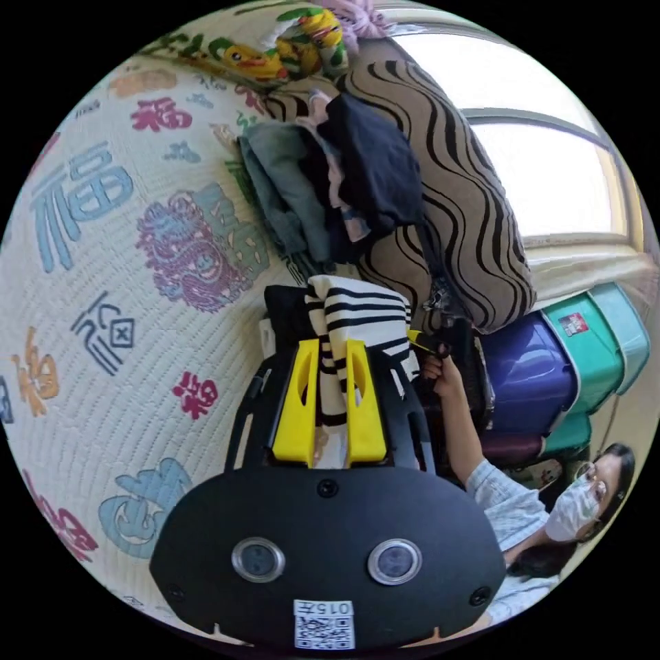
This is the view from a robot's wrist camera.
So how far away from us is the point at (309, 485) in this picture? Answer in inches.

1.8 in

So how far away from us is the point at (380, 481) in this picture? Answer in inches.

1.8 in

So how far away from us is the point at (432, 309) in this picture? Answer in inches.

28.3 in

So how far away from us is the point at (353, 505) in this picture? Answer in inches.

1.6 in

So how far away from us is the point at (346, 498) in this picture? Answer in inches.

1.7 in

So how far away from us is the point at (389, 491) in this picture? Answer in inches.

1.7 in

